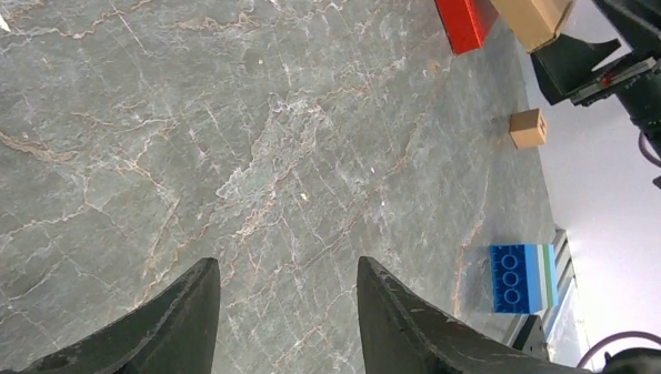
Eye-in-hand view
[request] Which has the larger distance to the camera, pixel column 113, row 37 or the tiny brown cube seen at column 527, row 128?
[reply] the tiny brown cube seen at column 527, row 128
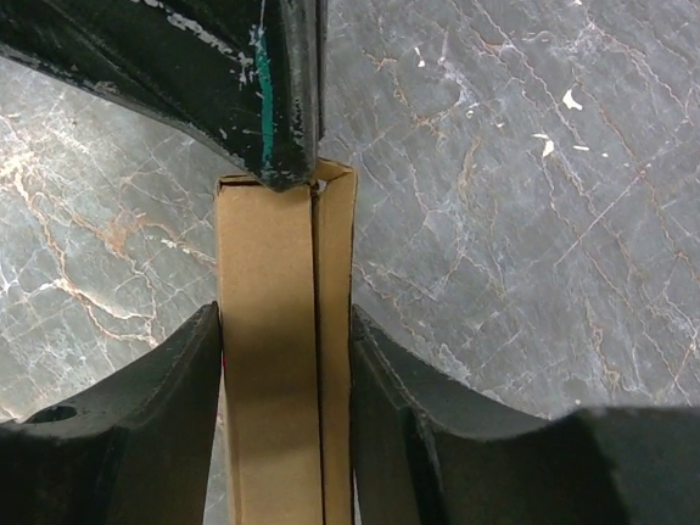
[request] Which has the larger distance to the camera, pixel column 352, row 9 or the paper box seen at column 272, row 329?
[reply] pixel column 352, row 9
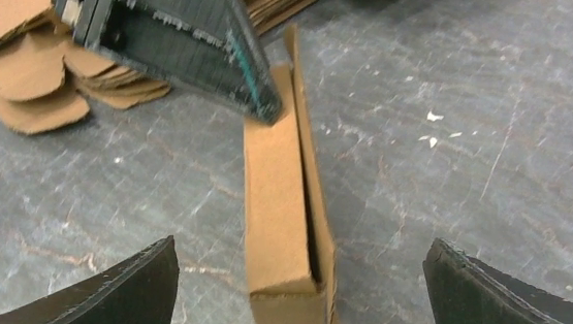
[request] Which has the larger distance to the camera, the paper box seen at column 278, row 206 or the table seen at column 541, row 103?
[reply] the table
